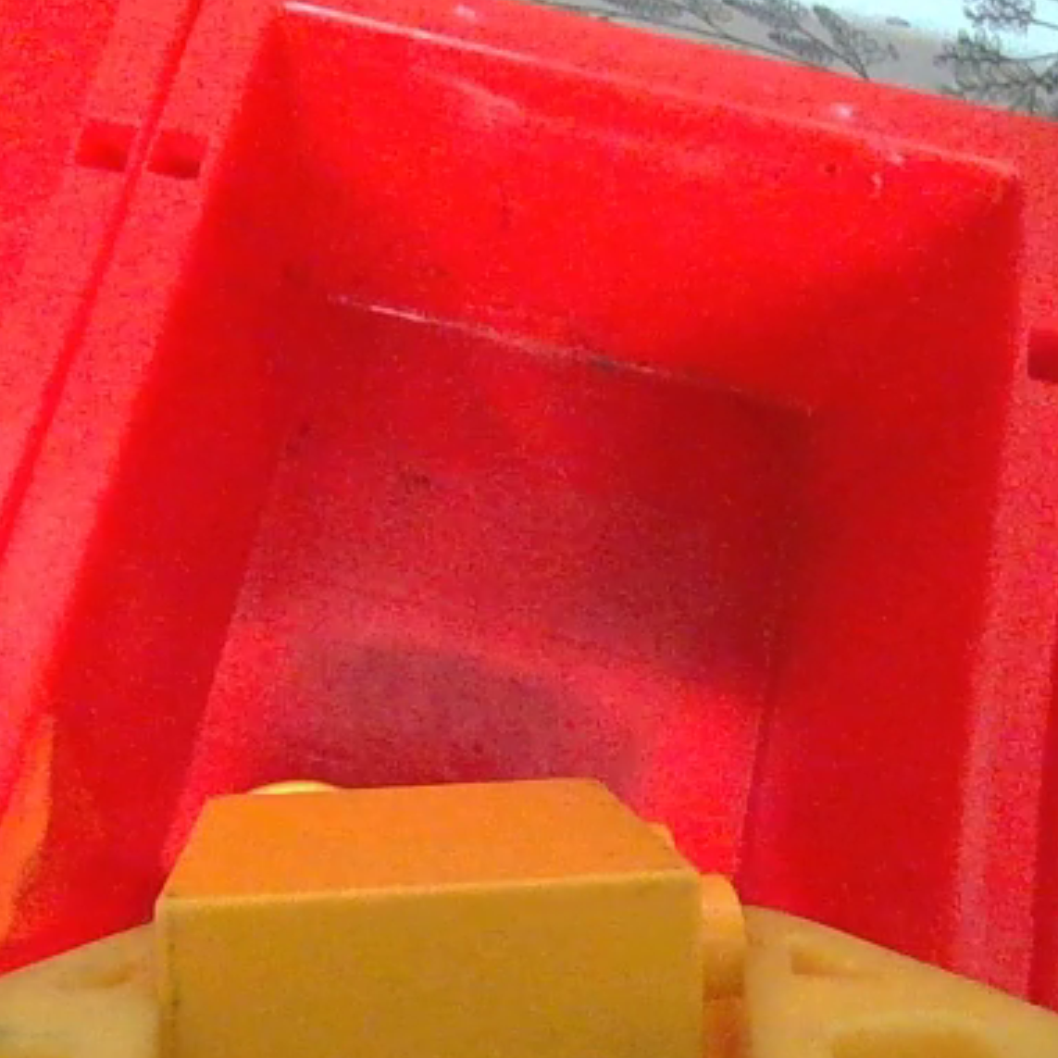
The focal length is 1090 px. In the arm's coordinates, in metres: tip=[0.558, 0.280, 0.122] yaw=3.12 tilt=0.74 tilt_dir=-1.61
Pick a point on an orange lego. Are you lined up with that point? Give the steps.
Orange lego: pixel (426, 992)
Going straight down, the gripper lands at: (452, 973)
Gap right in the picture ≈ -0.002 m
Gap up in the picture ≈ 0.000 m
Picture right, in the arm's axes = (cos(yaw), sin(yaw)) = (cos(3.12), sin(3.12)) = (-1.000, 0.022)
Picture up, in the arm's axes = (-sin(yaw), cos(yaw)) = (-0.022, -1.000)
Move = gap right · picture right + gap up · picture up = -0.002 · (-1.000, 0.022) + 0.000 · (-0.022, -1.000) = (0.002, 0.000) m
Goal = tip + move = (0.558, 0.280) + (0.002, 0.000) = (0.560, 0.280) m
Length of the move = √(0.002² + 0.000²) = 0.002 m
Lined up (within 0.02 m)? 0.002 < 0.02, so yes
